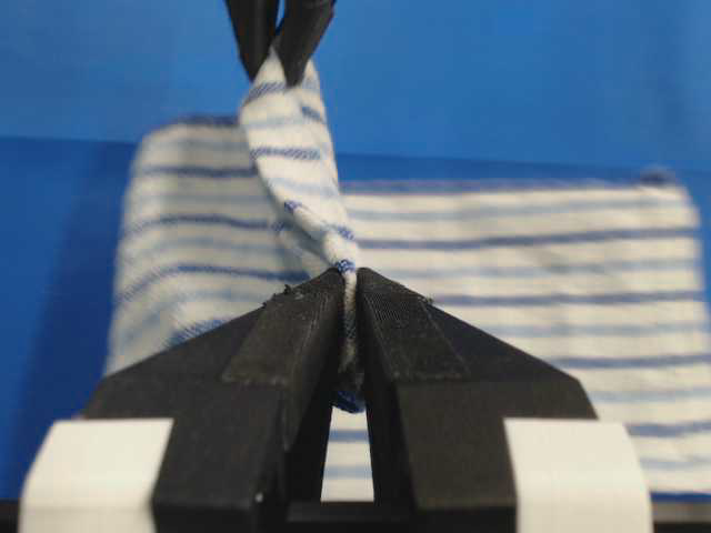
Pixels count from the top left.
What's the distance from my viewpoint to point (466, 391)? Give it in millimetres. It's 83 mm away.
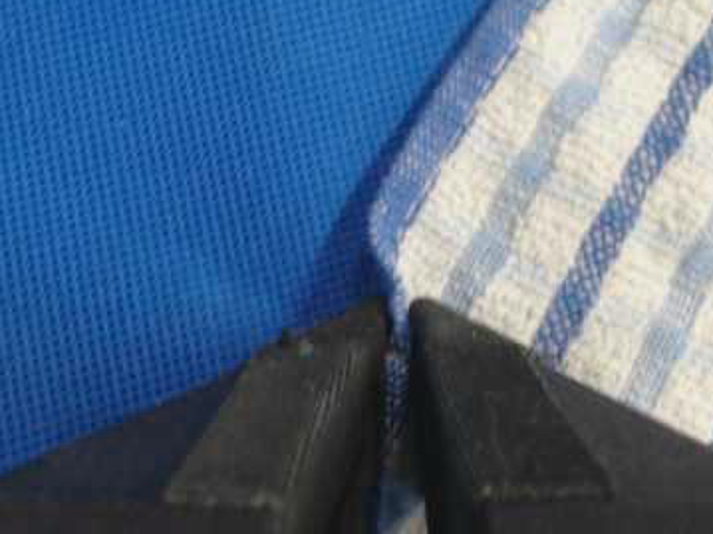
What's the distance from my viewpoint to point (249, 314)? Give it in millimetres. It's 167 mm away.
